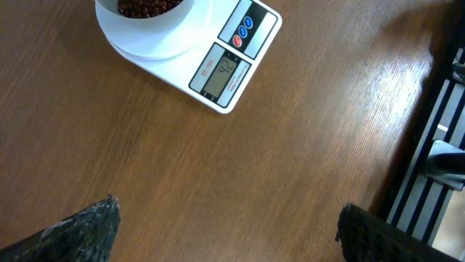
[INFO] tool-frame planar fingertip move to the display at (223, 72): Left by 12 mm; up by 8 mm.
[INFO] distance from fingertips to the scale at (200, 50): 246 mm.
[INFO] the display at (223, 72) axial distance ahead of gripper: 231 mm.
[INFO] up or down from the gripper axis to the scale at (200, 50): Up.
